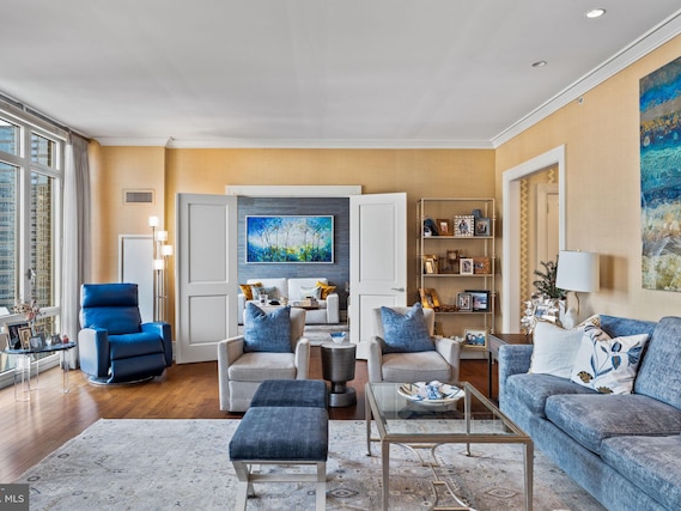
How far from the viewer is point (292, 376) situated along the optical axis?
153 inches

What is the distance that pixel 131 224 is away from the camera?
600 centimetres

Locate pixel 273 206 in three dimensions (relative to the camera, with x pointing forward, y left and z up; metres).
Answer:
(9.60, 1.35, 0.98)

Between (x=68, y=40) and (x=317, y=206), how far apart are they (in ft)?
21.5

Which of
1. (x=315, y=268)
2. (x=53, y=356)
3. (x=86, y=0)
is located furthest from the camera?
(x=315, y=268)

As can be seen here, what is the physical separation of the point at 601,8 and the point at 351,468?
123 inches

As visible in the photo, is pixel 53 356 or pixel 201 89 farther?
pixel 53 356

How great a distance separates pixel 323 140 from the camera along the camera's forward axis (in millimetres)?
6172

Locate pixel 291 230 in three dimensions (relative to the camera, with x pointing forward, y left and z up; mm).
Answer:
(9604, 986, 504)

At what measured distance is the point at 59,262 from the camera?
5528mm

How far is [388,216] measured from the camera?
19.6 feet

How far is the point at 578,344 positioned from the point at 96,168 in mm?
5665

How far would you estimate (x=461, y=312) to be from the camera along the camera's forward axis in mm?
6081

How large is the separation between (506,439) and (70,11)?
343cm

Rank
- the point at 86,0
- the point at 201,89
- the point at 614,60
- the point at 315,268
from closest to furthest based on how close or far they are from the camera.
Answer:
the point at 86,0 < the point at 614,60 < the point at 201,89 < the point at 315,268

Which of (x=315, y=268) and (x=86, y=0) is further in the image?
(x=315, y=268)

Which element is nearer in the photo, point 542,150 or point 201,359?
point 542,150

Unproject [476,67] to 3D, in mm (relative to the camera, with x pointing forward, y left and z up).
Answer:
(3849, -1084, 1496)

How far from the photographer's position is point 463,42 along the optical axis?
3.38m

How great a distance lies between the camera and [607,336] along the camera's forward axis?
10.2 feet

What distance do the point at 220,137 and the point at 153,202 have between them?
1.19 metres

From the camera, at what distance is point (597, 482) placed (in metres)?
2.32

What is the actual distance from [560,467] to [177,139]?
17.8 ft
